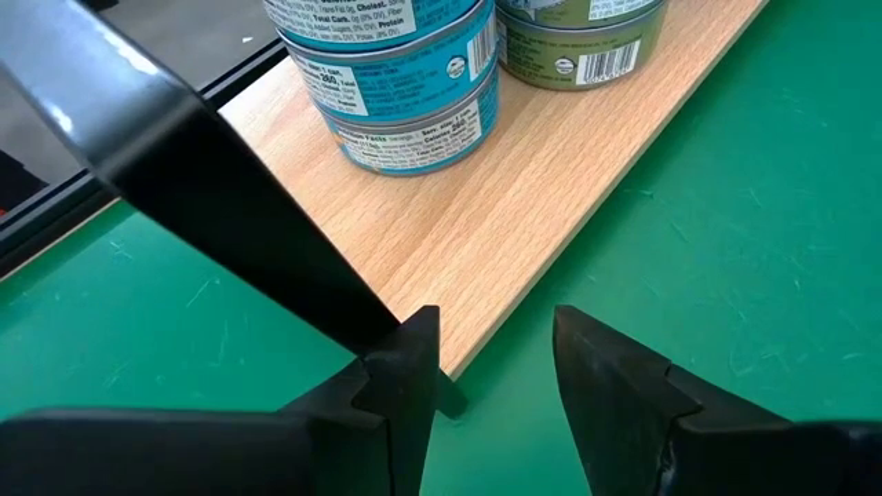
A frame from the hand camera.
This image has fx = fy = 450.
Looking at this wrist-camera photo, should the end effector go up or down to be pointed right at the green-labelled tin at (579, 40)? up
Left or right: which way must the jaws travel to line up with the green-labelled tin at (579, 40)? right
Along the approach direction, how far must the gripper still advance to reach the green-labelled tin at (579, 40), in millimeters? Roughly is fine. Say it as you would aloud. one hundred fourteen millimetres
